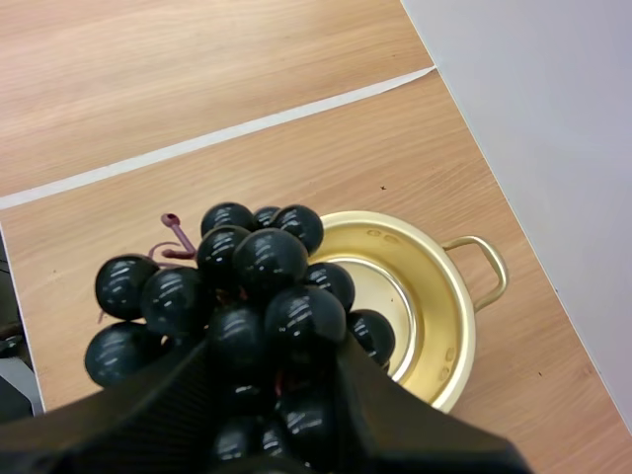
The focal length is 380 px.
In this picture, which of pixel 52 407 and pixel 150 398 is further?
pixel 52 407

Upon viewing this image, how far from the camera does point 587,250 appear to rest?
0.32 m

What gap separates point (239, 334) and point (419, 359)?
0.676 feet

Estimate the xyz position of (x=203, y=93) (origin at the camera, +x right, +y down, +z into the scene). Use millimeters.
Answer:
(-115, -148, 382)

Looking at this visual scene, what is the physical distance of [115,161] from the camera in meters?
0.35

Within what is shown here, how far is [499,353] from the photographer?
0.35 meters

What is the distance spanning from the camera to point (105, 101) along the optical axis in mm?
369

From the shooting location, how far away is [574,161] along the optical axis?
300 mm

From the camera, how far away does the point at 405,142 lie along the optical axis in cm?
39.2

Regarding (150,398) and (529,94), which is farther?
(529,94)

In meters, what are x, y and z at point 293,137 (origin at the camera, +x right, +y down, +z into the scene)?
(-0.025, -0.103, 0.381)

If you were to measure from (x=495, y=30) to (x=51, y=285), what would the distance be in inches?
17.28

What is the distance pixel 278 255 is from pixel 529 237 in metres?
0.35

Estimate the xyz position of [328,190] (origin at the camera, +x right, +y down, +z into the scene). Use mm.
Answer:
(10, -49, 370)

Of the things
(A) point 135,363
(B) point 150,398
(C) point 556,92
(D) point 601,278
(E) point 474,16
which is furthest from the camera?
(E) point 474,16

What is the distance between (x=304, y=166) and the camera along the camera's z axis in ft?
1.23

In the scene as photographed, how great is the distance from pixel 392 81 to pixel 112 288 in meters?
0.38

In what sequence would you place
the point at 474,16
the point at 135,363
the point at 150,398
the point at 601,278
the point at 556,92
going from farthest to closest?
the point at 474,16 > the point at 601,278 > the point at 556,92 > the point at 135,363 > the point at 150,398

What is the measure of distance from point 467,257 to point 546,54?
0.18m

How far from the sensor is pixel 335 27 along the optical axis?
421 mm

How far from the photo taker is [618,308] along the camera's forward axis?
0.31m

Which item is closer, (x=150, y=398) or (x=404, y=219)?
(x=150, y=398)

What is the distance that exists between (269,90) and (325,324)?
0.35 m
